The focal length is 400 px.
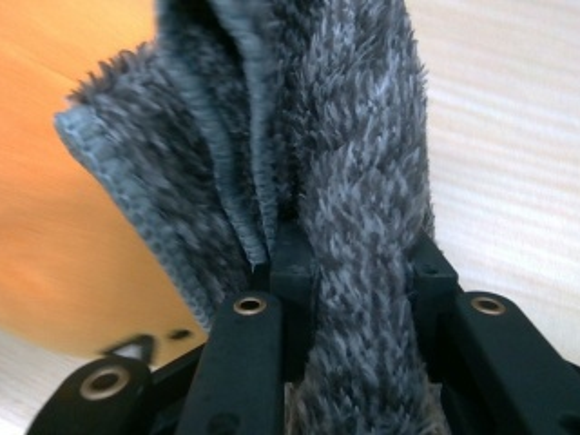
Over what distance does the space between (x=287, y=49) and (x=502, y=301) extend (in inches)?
2.65

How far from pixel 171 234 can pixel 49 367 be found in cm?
11.7

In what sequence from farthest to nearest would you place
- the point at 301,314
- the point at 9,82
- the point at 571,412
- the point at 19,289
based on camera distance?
the point at 9,82 → the point at 19,289 → the point at 301,314 → the point at 571,412

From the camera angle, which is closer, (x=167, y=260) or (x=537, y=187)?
(x=167, y=260)

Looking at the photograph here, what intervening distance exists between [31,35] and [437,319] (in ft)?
0.940

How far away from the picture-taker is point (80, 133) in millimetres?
84

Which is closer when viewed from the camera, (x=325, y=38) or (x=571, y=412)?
(x=571, y=412)

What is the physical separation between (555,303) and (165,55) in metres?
0.183

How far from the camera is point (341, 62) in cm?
8.1

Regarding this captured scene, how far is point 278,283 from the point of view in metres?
0.075

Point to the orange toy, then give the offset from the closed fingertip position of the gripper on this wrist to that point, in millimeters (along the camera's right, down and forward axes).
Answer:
(9, 164), offset (-158, -34, 97)

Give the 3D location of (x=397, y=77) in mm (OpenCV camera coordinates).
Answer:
(22, -29, 80)

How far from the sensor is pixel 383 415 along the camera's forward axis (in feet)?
0.225

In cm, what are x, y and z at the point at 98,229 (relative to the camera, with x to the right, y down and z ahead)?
(-8.8, 0.5, 18.6)

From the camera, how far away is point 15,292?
17.9 centimetres

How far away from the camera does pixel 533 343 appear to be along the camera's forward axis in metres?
0.059

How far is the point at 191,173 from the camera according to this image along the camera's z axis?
0.307 ft

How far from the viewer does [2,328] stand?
0.570 ft
